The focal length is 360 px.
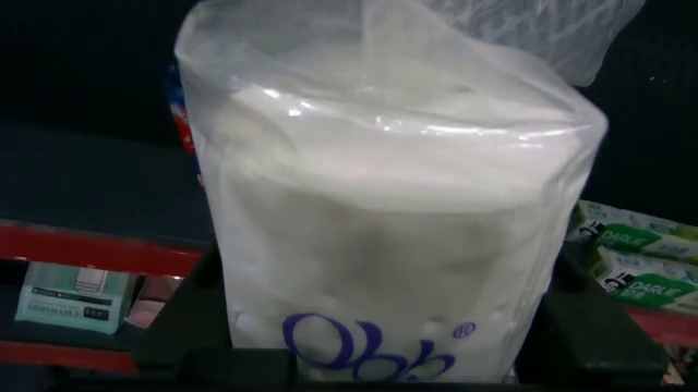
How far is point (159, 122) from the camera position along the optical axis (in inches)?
17.88

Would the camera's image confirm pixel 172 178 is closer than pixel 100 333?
Yes

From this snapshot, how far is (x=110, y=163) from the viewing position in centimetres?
42.2

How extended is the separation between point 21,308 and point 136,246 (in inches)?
19.52

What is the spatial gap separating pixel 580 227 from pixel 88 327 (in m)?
0.822

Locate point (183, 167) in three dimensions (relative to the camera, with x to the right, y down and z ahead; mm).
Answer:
(-197, -35, 440)

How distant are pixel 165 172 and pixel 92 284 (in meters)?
0.394

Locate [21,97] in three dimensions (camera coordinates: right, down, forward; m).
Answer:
(-0.395, -0.120, 0.441)

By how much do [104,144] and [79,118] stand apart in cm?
4.9

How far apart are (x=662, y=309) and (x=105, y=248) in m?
0.642

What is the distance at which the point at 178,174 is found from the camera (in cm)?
43.0

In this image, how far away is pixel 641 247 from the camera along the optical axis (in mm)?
471

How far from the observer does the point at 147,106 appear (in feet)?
1.476

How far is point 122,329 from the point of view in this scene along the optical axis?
2.208ft

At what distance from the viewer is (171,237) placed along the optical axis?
37.3 cm

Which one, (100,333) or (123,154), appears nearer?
(123,154)

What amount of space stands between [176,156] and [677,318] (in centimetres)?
65.0

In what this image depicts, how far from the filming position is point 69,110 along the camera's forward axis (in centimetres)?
44.5

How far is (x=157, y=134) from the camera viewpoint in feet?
1.493

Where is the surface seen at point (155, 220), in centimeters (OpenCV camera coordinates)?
(-20.2, 2.6, 38.3)

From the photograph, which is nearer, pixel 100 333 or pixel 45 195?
pixel 45 195
